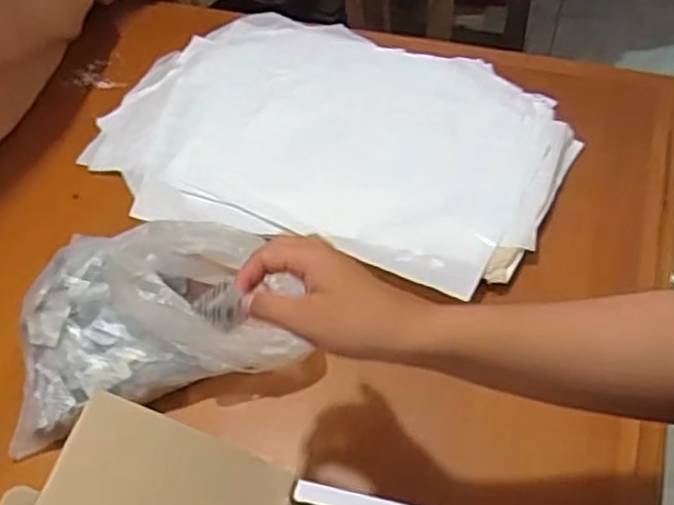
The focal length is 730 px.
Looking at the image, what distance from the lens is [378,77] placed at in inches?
33.96

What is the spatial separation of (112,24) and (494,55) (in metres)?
0.508

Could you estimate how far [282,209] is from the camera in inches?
29.06

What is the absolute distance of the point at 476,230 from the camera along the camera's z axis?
70.3 centimetres

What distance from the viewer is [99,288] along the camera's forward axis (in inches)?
24.58

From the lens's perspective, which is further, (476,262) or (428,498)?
(476,262)

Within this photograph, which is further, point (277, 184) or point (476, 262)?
point (277, 184)

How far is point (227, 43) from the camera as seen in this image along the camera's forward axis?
0.910 m

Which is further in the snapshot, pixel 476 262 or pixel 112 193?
pixel 112 193

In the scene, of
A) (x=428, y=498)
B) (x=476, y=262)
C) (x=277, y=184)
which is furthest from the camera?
(x=277, y=184)

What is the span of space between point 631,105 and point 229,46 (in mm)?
490

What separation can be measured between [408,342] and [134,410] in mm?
181

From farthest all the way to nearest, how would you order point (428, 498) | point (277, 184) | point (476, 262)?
point (277, 184) > point (476, 262) > point (428, 498)

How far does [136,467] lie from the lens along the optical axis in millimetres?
444

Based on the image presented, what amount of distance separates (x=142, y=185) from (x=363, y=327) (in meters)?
0.419

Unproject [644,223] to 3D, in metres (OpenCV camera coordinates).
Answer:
(0.346, -0.034, 0.833)

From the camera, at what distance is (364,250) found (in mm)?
705

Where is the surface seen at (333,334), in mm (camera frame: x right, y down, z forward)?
(-3, 48, 433)

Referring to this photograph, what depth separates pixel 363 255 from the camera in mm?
701

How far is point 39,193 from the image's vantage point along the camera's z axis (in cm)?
80.3

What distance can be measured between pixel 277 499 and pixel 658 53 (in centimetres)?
201.9

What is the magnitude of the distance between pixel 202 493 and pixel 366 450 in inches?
7.48

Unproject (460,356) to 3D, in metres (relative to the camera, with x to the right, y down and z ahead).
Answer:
(0.072, 0.061, 0.433)
